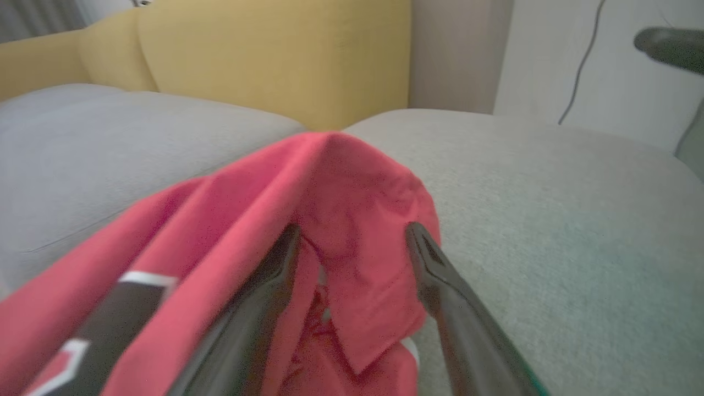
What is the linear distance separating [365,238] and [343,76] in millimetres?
562

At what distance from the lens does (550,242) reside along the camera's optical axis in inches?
7.75

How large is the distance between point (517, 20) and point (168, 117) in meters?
0.971

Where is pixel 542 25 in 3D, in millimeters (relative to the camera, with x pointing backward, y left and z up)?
(-720, -527, 517)

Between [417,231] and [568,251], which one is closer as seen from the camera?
[417,231]

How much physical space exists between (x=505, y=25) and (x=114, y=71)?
1.894 metres

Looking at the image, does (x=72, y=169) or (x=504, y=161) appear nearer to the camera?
(x=504, y=161)

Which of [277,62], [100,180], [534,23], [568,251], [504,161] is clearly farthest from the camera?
[534,23]

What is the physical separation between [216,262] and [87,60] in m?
2.660

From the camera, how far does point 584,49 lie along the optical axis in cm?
68.7

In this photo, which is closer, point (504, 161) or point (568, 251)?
point (568, 251)

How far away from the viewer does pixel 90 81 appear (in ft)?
5.962

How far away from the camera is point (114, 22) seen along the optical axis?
120.8 cm

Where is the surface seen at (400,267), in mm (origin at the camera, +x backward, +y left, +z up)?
(-106, -19, -22)

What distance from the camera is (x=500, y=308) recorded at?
0.155 metres

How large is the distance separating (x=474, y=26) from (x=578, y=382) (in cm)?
77.0

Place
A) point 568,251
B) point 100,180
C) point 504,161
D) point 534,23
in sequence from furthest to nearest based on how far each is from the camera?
1. point 534,23
2. point 100,180
3. point 504,161
4. point 568,251

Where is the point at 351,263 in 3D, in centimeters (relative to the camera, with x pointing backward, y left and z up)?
(-11.4, 0.0, -2.3)

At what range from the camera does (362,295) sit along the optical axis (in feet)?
0.359

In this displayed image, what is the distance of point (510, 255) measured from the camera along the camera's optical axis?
187 millimetres

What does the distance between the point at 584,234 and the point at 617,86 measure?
787 mm

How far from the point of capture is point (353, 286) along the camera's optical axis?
112 mm

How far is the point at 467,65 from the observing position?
698mm
